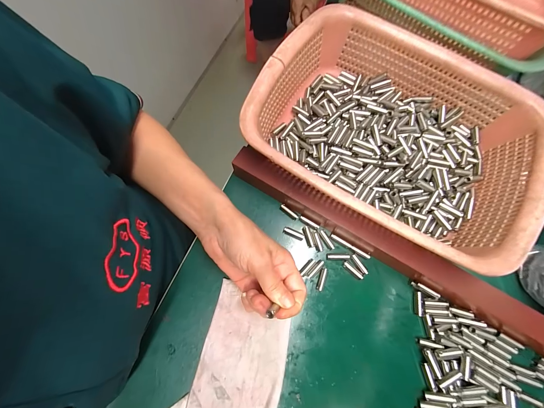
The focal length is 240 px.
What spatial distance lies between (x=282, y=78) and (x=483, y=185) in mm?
268

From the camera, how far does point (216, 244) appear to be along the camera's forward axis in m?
0.22

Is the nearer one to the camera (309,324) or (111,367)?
(111,367)

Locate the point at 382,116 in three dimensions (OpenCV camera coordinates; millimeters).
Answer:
(134, -106, 286)

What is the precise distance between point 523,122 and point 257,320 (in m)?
0.36

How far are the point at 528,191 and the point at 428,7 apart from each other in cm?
22.5

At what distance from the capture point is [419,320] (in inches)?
10.03

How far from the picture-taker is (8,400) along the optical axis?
0.11 metres

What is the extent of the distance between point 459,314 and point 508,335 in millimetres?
56

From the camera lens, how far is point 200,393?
22.9 centimetres

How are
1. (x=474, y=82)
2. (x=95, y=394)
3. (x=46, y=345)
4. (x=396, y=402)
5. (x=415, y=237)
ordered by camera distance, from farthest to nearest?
(x=474, y=82) → (x=396, y=402) → (x=415, y=237) → (x=95, y=394) → (x=46, y=345)

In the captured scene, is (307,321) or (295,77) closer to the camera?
(307,321)

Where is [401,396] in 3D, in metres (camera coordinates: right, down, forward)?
(0.129, 0.191, 0.235)

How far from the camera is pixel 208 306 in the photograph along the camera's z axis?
0.26 meters

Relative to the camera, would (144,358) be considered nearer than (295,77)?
Yes

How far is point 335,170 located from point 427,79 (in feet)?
0.54

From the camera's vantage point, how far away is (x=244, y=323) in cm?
24.8

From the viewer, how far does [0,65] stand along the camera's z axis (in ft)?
0.35

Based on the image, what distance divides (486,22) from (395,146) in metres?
0.15

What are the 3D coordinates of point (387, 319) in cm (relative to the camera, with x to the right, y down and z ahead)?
(12.5, 12.5, 25.6)

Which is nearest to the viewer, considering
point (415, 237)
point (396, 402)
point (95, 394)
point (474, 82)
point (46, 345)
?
point (46, 345)

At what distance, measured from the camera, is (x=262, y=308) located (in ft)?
0.68

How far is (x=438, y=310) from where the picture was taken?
0.806ft
